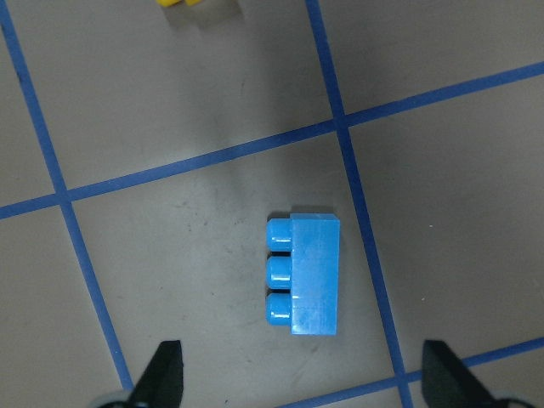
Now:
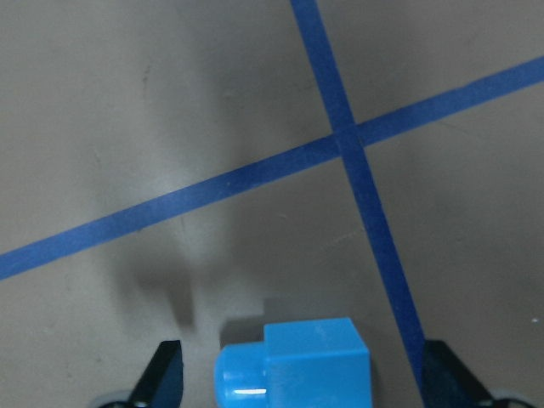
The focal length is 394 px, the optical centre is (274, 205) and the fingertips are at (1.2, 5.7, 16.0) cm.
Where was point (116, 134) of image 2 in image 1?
[226, 111]
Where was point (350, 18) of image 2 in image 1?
[347, 61]
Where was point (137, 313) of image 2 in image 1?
[227, 202]
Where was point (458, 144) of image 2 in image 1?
[396, 129]
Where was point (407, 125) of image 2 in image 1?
[371, 117]
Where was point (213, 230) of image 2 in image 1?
[270, 162]
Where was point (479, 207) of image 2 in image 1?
[405, 163]
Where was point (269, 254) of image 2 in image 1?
[296, 177]
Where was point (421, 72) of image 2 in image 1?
[380, 91]
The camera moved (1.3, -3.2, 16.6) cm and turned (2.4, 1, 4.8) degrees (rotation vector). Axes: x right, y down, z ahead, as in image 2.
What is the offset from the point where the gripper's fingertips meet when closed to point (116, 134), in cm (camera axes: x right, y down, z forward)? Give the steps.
Match in image 1: (226, 111)
Lens distortion: small
Corrected for the turn = (226, 111) rotated by (-2.4, -1, -4.8) degrees = (212, 133)
Shift in x = 212 − 116 = 96 px
Pixels from centre = 212 − 274 = -62 px
Depth = (focal length × move right − pixels from centre × move ahead) / shift = (394 × 1.3 − (-62) × 16.6) / 96 = (512.2 − (-1029.2)) / 96 = 1541.4 / 96 = 16.1 cm
Right of the camera = (x − centre x) × depth / focal length = (116 − 274) × 16.1 / 394 = -6.5 cm
Down from the camera = (y − centre y) × depth / focal length = (134 − 205) × 16.1 / 394 = -2.9 cm
Offset = (right, down, depth) − fingertips = (-6.5, -2.9, 16.1) − (1.2, 5.7, 16.0) = (-7.7, -8.6, 0.1) cm
Would closing now pinch that exact spot? no
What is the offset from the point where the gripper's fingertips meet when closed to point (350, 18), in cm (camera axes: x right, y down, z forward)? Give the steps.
Match in image 1: (347, 61)
Lens distortion: small
Corrected for the turn = (347, 61) rotated by (-2.4, -1, -4.8) degrees = (328, 75)
Shift in y = 75 − 18 = 57 px
Pixels from centre = 75 − 205 = -130 px
Depth = (focal length × move down − pixels from centre × move ahead) / shift = (394 × (-3.2) − (-130) × 16.6) / 57 = (-1260.8 − (-2158)) / 57 = 897.2 / 57 = 15.7 cm
Right of the camera = (x − centre x) × depth / focal length = (350 − 274) × 15.7 / 394 = 3.0 cm
Down from the camera = (y − centre y) × depth / focal length = (18 − 205) × 15.7 / 394 = -7.5 cm
Offset = (right, down, depth) − fingertips = (3.0, -7.5, 15.7) − (1.2, 5.7, 16.0) = (1.8, -13.2, -0.3) cm
Would closing now pinch that exact spot? no
